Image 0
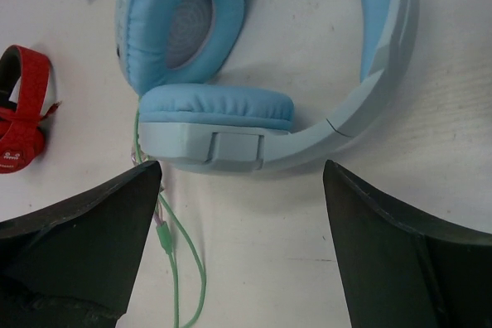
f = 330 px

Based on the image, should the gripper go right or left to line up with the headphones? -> left
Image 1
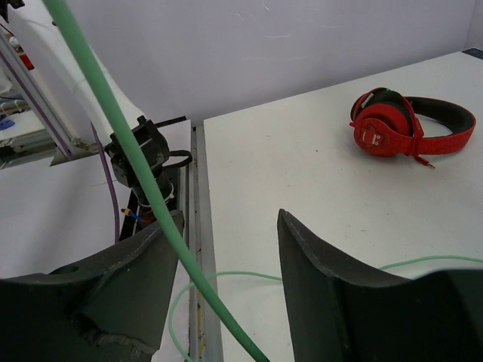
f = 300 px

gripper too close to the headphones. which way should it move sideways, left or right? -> left
